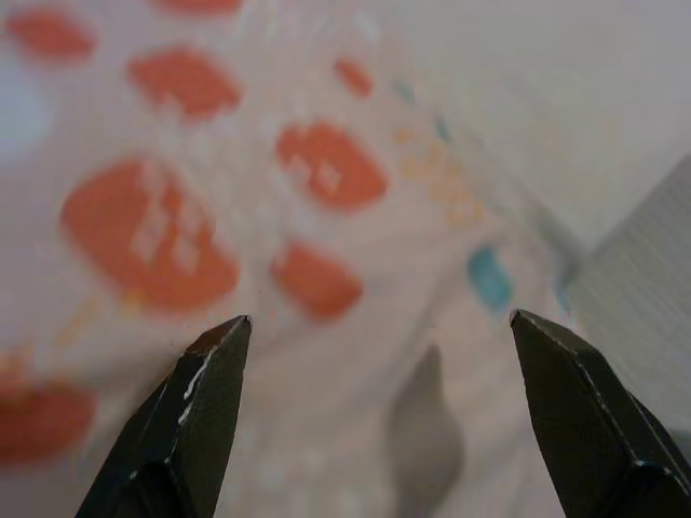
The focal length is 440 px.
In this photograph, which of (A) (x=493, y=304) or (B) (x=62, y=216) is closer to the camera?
(B) (x=62, y=216)

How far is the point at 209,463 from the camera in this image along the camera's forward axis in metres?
0.08

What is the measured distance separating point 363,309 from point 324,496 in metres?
0.06

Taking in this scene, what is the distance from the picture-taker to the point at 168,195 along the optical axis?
0.468 ft

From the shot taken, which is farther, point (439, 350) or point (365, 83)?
point (365, 83)

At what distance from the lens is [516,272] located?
193 millimetres

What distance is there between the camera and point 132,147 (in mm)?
145

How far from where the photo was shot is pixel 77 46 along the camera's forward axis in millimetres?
157

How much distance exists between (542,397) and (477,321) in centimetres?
7.5

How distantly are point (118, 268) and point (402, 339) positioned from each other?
3.60 inches

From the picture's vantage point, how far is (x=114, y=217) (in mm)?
132

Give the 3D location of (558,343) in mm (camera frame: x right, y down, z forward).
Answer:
(44, 18, 91)

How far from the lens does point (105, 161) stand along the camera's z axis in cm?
13.9

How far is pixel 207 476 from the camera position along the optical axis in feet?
0.27

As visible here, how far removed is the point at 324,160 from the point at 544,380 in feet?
0.38

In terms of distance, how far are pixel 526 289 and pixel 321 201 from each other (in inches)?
3.90

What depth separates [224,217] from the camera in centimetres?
14.7

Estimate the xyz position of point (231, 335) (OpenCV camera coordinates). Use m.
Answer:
(-0.026, 0.017, 0.099)

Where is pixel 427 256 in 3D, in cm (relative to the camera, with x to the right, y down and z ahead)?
(3.1, -0.1, 17.1)

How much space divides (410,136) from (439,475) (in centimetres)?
14.2

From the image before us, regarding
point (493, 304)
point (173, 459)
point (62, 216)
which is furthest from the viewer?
point (493, 304)

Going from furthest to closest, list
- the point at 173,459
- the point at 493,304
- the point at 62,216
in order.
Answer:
the point at 493,304 → the point at 62,216 → the point at 173,459

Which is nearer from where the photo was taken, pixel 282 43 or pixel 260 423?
pixel 260 423
